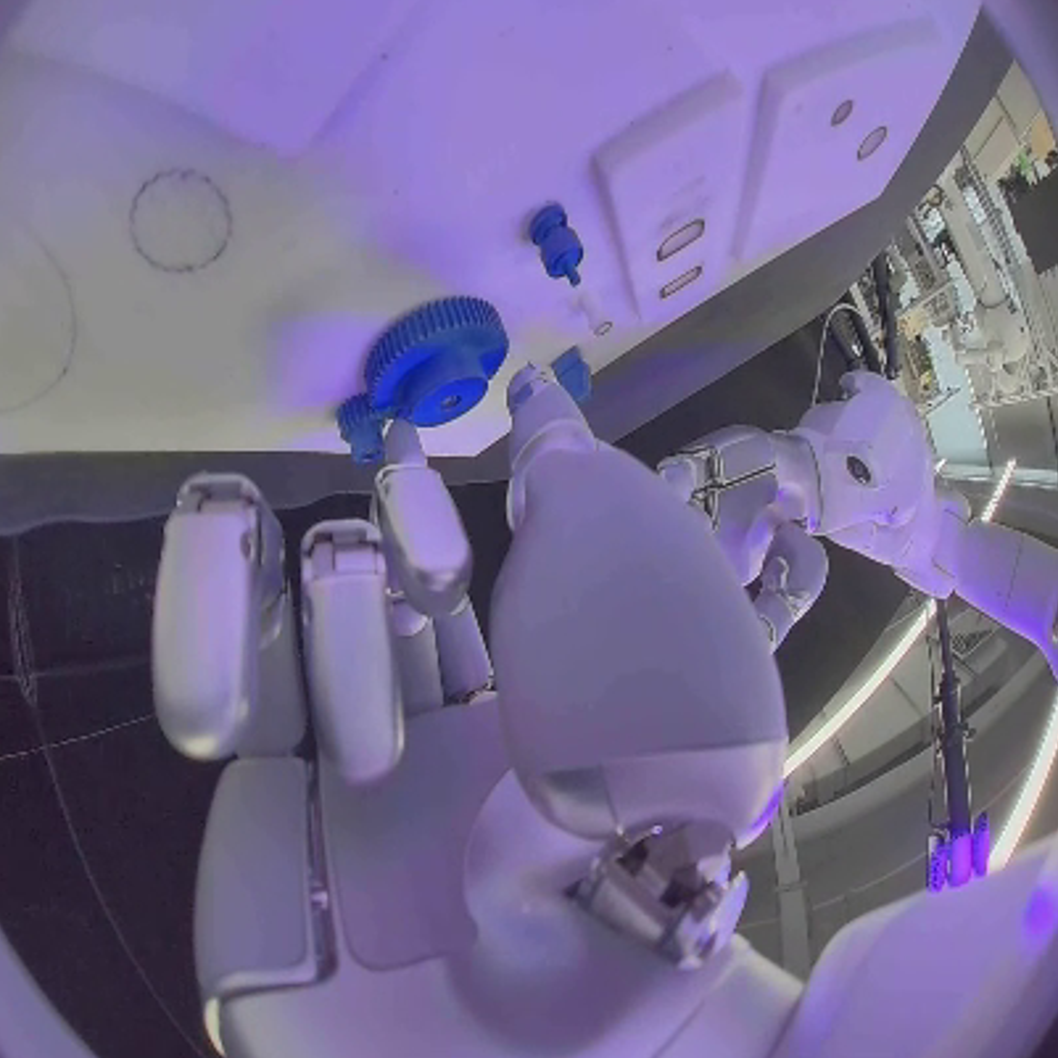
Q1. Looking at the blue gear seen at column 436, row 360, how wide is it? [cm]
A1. 5.5 centimeters.

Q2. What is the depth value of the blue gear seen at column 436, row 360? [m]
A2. 0.126 meters.

